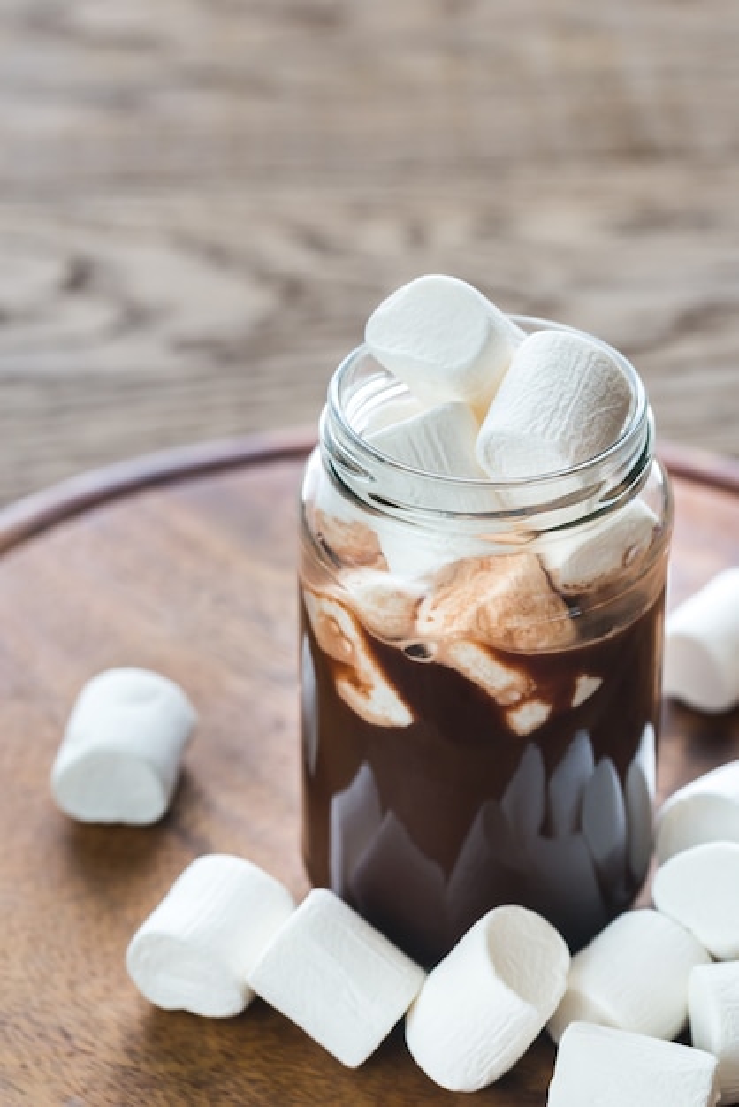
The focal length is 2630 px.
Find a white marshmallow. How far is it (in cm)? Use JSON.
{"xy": [487, 1000], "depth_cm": 49.3}
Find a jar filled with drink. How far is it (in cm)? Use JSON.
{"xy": [479, 621], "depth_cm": 48.3}
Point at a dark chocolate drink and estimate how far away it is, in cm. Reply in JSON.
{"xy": [483, 786], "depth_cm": 50.4}
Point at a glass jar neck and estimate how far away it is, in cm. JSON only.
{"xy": [476, 494], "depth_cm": 47.5}
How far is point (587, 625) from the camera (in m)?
0.490
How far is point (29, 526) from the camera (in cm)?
63.7
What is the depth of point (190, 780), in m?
0.578
